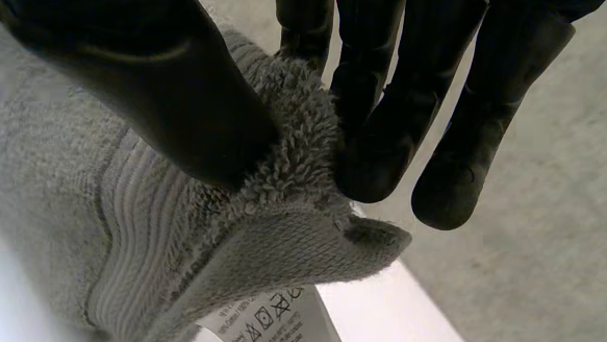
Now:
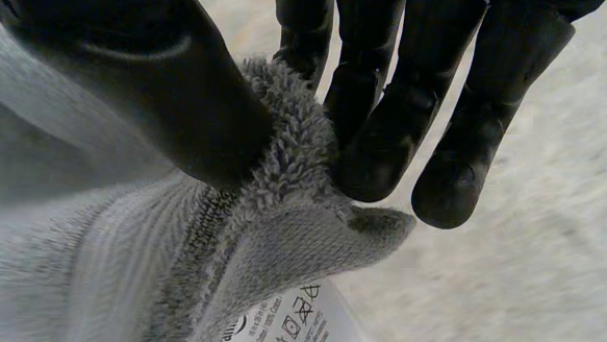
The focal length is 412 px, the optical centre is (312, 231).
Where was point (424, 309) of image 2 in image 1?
[550, 92]
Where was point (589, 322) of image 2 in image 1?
out of view
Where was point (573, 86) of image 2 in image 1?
out of view
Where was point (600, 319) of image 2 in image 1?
out of view
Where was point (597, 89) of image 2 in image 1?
out of view
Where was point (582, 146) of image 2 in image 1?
out of view
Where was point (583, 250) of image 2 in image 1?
out of view
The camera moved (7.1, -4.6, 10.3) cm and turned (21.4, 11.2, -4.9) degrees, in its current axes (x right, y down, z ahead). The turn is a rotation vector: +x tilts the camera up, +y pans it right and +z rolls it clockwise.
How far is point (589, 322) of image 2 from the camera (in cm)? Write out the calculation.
In image 1: out of view, so can't triangulate
Depth ≈ 49.4 cm
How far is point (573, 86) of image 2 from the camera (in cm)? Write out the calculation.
In image 1: out of view, so can't triangulate
Depth ≈ 54.2 cm
